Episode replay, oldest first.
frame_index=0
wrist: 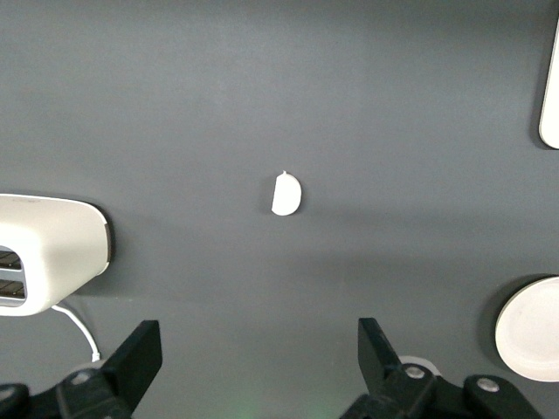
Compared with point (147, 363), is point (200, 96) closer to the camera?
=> No
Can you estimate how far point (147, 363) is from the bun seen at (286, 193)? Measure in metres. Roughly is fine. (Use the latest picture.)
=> 0.40 m
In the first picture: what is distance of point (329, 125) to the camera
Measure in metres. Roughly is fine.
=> 0.52 m
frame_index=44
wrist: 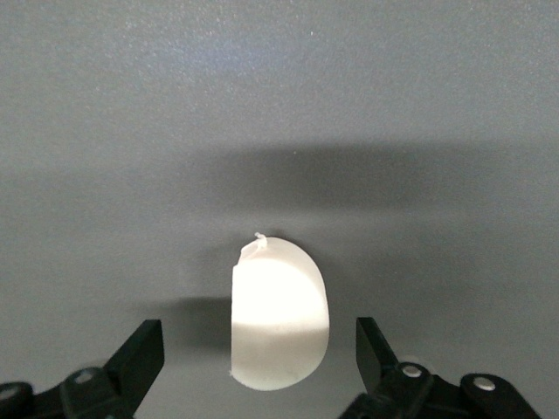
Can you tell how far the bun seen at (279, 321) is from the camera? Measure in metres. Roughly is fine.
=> 0.13 m
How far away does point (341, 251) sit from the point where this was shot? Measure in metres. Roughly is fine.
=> 0.16 m
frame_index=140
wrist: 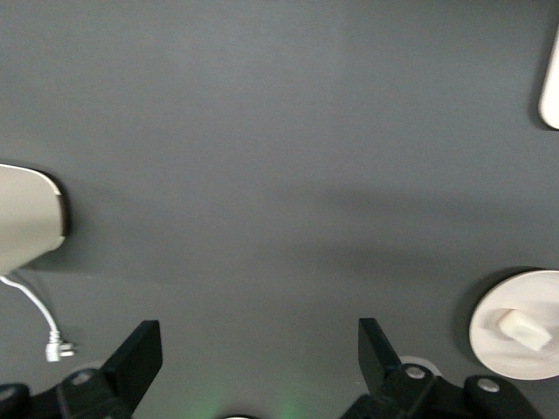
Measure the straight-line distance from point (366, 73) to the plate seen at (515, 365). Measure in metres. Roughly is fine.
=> 0.52 m
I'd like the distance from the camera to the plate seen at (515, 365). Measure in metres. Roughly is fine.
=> 0.55 m
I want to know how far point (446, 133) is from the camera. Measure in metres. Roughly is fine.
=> 0.46 m
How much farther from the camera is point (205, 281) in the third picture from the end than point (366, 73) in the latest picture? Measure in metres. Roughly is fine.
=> 0.15 m
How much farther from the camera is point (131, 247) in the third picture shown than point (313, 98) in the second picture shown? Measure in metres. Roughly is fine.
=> 0.41 m
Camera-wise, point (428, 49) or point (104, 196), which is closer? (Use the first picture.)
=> Point (428, 49)
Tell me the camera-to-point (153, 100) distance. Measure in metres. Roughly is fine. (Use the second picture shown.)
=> 0.14 m
